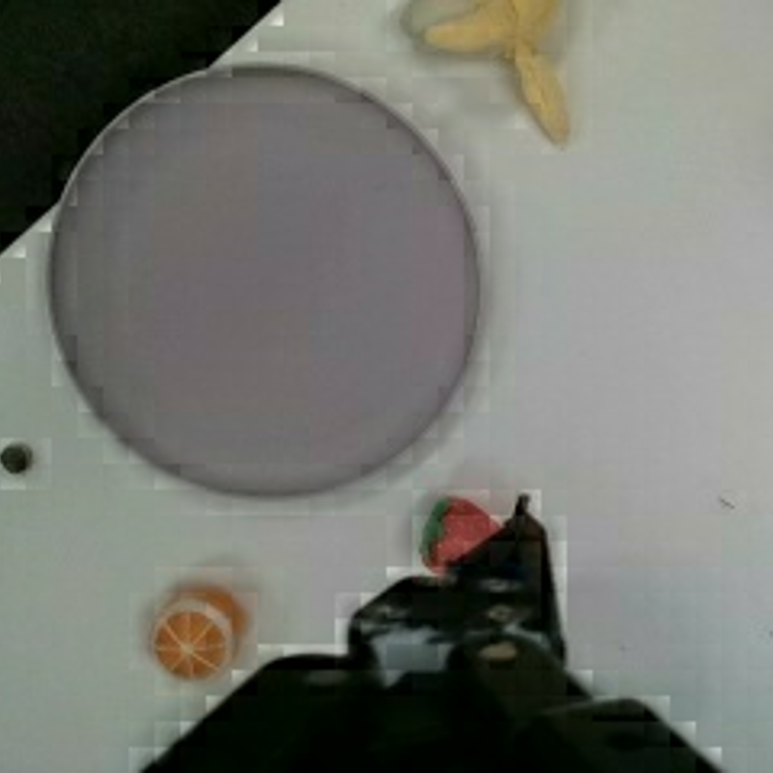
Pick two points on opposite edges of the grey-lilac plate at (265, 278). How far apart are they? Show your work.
Actual size ≈ 24.1 cm
Edge pixels: (265, 66), (265, 494)
Size in pixels = 494 - 66 = 428 px
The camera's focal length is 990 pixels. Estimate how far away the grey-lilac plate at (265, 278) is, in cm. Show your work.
Depth = focal length × actual size / size in pixels = 990 × 24.1 / 428 = 55.7 cm
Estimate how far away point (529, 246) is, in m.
0.583
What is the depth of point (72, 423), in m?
0.572
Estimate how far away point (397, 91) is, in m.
0.575
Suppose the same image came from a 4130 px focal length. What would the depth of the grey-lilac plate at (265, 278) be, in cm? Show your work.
Depth = focal length × actual size / size in pixels = 4130 × 24.1 / 428 = 232.6 cm
